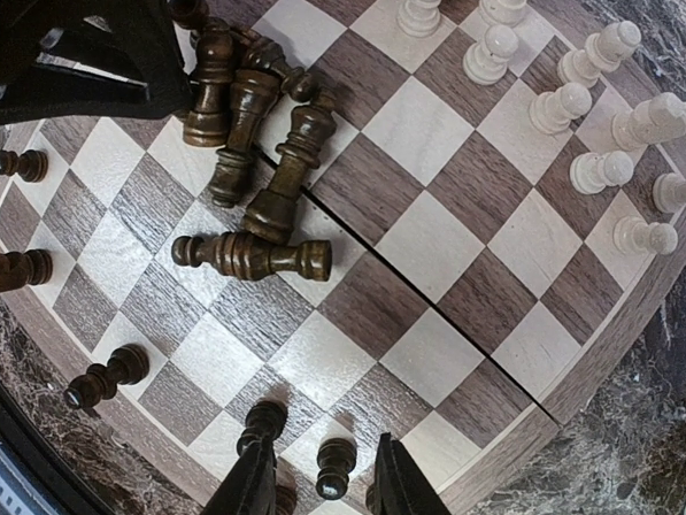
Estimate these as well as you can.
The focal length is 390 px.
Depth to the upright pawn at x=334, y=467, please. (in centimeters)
Approximately 13.1 cm
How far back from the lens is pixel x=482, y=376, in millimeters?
Approximately 142 mm
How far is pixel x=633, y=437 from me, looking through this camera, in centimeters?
Approximately 16.7 cm
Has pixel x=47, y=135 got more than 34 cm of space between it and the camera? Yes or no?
No
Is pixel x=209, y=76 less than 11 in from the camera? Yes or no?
Yes
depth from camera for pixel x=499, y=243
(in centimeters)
Approximately 13.7 cm
